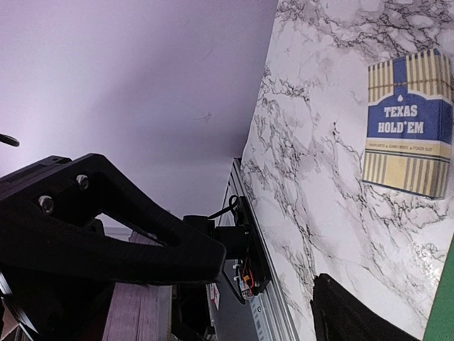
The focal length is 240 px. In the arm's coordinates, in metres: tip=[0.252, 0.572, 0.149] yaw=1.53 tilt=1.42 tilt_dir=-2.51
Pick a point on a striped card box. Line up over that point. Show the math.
Striped card box: pixel (407, 159)
Where the gripper would land: (223, 292)
Error right in the picture ≈ 0.025 m
Error up in the picture ≈ 0.063 m
Picture right, in the arm's axes = (cos(yaw), sin(yaw)) = (cos(1.53), sin(1.53)) = (0.041, 0.999)
Picture up, in the arm's axes = (-sin(yaw), cos(yaw)) = (-0.999, 0.041)
Move = error right × picture right + error up × picture up = 0.025 × (0.041, 0.999) + 0.063 × (-0.999, 0.041) = (-0.062, 0.028) m
Goal = tip + move = (0.252, 0.572) + (-0.062, 0.028) = (0.190, 0.600) m
Distance to move = √((-0.062)² + 0.028²) = 0.068 m
Already lined up (within 0.02 m)? 0.068 ≥ 0.02, so no
